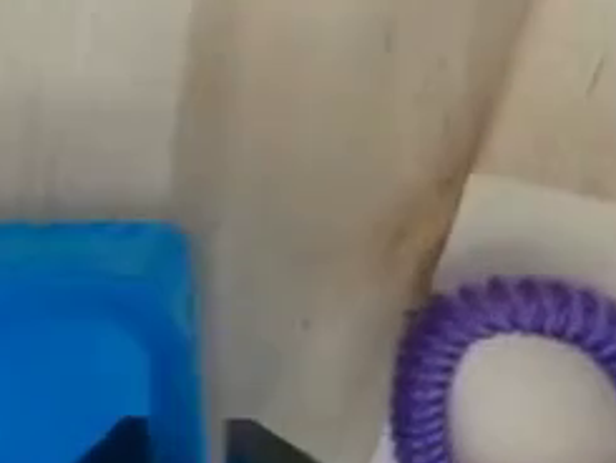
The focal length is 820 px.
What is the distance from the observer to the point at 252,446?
0.093 metres

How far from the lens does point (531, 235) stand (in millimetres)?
136

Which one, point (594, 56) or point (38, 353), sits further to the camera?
point (38, 353)

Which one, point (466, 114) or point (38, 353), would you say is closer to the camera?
point (466, 114)

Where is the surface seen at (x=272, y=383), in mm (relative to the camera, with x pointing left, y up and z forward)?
(7, -28, 150)

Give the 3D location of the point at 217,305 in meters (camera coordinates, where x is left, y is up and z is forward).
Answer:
(0.016, -0.013, 0.147)

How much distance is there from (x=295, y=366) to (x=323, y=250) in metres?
0.023

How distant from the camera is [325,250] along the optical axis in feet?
0.462

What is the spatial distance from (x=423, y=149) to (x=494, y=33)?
1.9cm

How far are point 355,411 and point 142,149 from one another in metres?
0.060

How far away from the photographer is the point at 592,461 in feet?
0.474

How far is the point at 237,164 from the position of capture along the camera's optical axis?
0.137 metres

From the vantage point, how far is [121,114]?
0.137 meters

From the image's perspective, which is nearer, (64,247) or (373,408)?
(64,247)

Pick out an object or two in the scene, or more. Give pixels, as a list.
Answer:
- purple coiled band [556,431]

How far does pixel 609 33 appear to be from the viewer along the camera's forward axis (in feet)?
0.413

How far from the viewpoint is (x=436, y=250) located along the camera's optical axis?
5.46 inches
